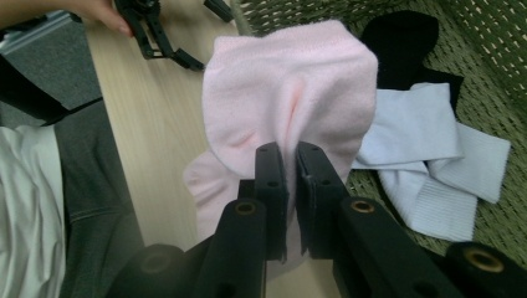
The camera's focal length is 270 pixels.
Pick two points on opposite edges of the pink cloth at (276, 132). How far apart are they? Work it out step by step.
True span ≈ 8.5 cm
Edges: (204, 118), (357, 149)
Span in the image = √((357 - 204)² + (149 - 118)²) = 156 px
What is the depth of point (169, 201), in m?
0.32
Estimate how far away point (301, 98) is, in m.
0.11
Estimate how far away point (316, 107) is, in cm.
11.4
